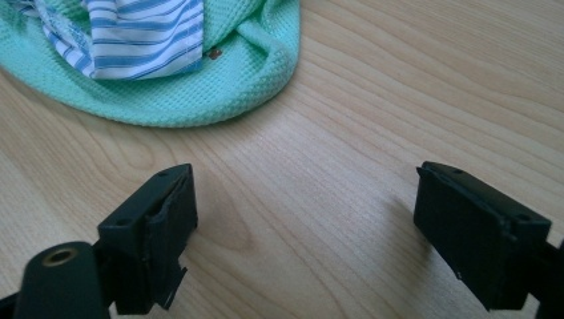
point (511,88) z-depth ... 5.3 inches
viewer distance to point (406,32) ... 6.0 inches
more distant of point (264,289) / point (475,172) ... Point (475,172)
